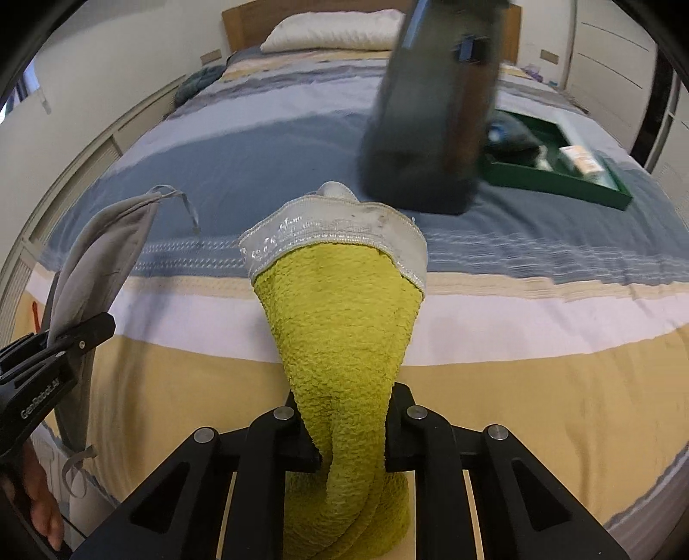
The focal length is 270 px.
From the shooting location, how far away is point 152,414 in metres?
0.180

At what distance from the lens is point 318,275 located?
0.089 meters

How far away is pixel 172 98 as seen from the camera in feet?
3.728

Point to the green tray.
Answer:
(603, 190)

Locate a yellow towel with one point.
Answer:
(339,337)

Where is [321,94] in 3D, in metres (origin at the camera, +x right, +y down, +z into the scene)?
(-0.050, -0.478, 0.520)

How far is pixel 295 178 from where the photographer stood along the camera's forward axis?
32.2cm

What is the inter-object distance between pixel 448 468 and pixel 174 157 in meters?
0.650

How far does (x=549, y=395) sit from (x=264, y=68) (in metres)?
1.337

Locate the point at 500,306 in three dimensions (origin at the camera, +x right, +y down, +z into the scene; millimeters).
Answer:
(139, 15, 203)

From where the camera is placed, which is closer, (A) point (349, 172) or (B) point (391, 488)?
(B) point (391, 488)

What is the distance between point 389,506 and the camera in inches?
2.70

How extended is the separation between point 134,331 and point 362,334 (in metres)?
0.280

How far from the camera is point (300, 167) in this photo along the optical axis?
33.4 centimetres

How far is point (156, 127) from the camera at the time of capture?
25.34 inches

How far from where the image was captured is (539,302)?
199mm

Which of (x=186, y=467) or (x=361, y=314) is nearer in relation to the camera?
(x=186, y=467)

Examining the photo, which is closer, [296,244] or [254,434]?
[254,434]

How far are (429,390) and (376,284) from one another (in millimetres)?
126
